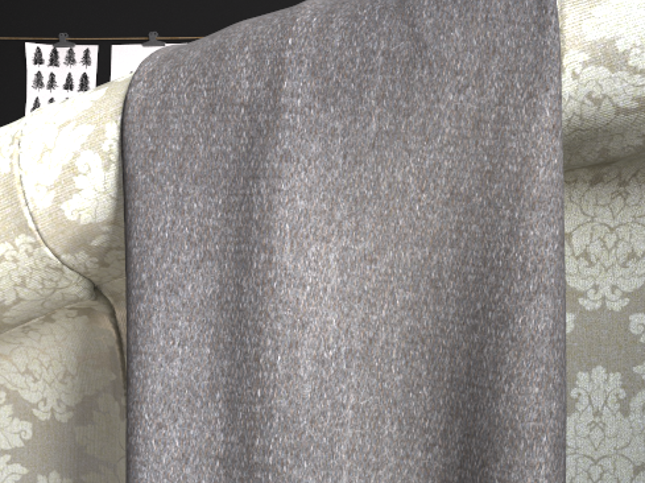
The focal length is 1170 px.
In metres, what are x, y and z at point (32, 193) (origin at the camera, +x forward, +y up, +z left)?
(1.11, 0.05, 0.27)

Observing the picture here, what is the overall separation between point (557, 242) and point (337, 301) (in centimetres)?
20

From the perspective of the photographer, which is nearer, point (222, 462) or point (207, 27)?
point (222, 462)

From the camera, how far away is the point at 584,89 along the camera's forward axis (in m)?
1.01

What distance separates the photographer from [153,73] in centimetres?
109

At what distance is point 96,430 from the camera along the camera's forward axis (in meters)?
1.31

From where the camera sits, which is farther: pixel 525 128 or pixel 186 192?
pixel 186 192

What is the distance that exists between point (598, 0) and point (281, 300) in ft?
1.23

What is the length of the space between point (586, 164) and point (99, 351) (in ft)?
1.85

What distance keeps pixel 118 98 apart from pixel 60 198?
0.11m

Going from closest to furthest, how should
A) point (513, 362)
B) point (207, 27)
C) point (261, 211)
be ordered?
1. point (513, 362)
2. point (261, 211)
3. point (207, 27)

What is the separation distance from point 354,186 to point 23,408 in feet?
1.75

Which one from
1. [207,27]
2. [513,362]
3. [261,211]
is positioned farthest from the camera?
[207,27]

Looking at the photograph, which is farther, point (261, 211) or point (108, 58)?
point (108, 58)

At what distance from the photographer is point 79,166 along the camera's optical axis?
1102mm

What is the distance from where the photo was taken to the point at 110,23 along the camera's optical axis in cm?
599

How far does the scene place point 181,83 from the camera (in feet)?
3.51

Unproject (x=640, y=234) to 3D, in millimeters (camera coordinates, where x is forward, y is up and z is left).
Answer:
(1164, 7, -319)

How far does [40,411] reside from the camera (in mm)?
1325

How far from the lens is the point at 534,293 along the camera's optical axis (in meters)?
0.96

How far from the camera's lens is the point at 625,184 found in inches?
45.0

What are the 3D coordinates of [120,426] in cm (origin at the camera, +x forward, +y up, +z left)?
(129, -20, 22)

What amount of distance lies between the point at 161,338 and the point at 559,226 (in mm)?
355
